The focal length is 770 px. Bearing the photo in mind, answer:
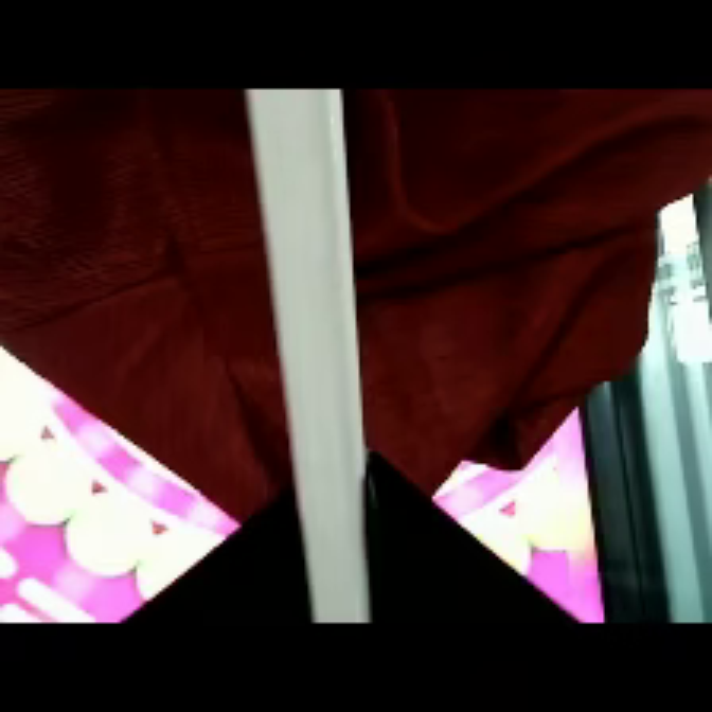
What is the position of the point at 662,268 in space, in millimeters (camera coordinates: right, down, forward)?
(152, -46, 351)

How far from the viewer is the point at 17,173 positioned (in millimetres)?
318

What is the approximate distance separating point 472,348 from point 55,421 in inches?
7.13

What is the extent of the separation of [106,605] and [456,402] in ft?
0.567

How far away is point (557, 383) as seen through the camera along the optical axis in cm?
32.9

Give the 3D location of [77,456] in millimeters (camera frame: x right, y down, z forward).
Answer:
(-110, 38, 330)

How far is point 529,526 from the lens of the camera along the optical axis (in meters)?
0.345

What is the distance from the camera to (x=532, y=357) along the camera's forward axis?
0.320m

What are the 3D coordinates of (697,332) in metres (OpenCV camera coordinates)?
(0.169, -0.017, 0.352)

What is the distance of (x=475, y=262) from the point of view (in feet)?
1.071

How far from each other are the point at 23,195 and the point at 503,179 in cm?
19.9

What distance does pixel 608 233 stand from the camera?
0.313 meters

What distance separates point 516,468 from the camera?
33.3 centimetres

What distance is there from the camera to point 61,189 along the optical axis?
32.2 cm

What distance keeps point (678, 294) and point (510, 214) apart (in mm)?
98

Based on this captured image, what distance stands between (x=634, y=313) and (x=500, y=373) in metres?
0.064

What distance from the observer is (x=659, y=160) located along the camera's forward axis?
0.305m
